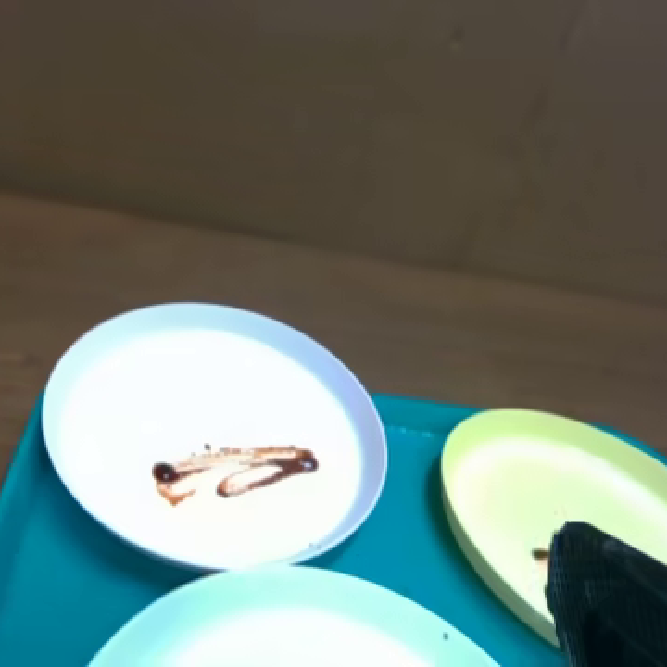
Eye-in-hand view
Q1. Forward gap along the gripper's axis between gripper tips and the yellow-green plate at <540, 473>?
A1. 0.236 metres forward.

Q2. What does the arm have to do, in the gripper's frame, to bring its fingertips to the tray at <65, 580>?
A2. Should be 0.083 metres to the left, 0.136 metres down and 0.113 metres forward.

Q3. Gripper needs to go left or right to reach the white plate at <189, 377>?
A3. Left.

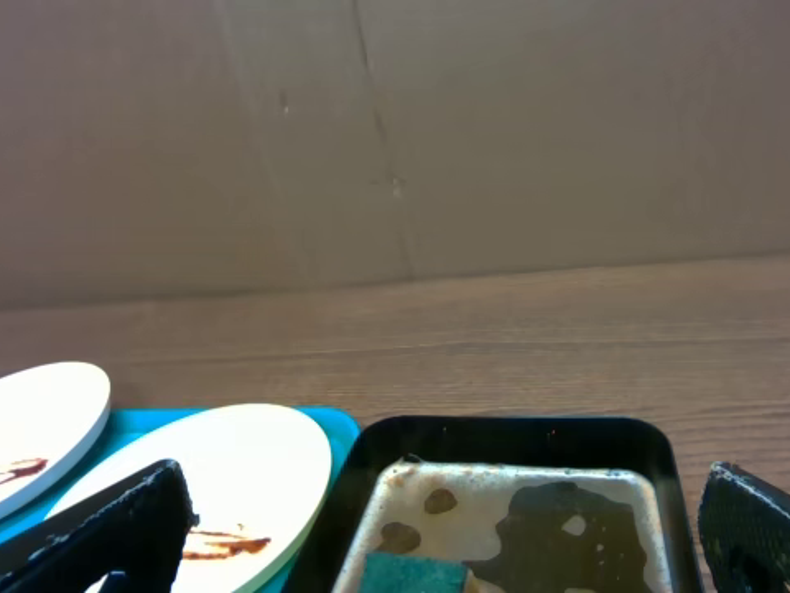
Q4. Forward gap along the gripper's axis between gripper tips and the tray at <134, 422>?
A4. 0.289 metres forward.

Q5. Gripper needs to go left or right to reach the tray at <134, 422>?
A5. Left.

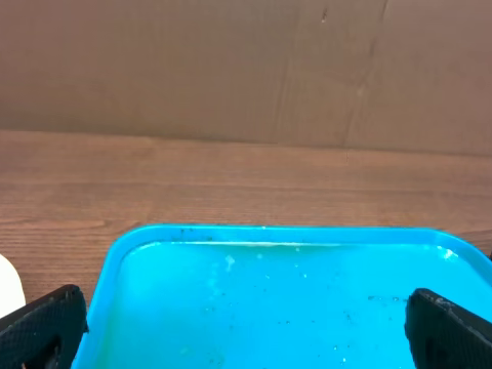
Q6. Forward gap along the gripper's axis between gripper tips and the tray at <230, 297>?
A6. 0.157 metres forward.

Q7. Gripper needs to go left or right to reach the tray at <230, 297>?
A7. Left.

